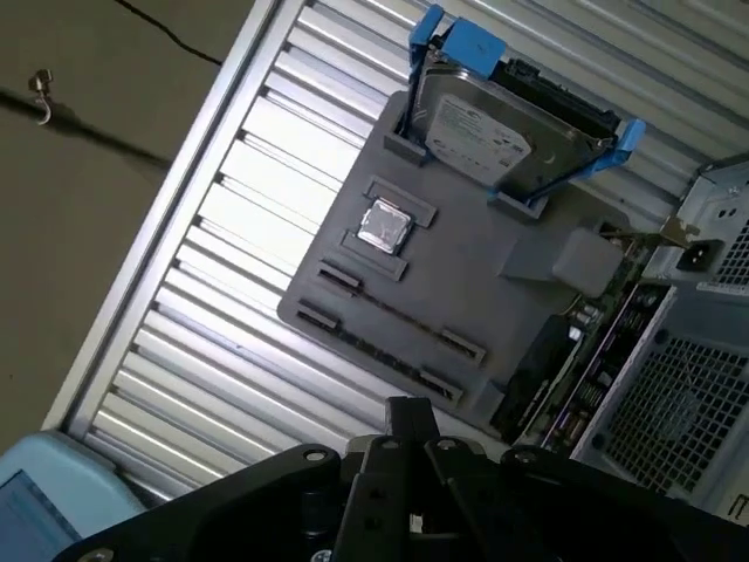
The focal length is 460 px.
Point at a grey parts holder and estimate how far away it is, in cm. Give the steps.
Position in the image: (425, 313)
Edge pixels: (389, 380), (488, 196)
Apparent span = sqrt((488 - 389)**2 + (380 - 196)**2) = 209 px
True span ~ 16.7 cm
Distance from the camera = focal length * true span / apparent span = 460 * 16.7 / 209 = 36.8 cm
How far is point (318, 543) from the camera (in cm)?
10.5
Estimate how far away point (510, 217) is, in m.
0.362
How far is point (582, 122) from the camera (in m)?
0.217
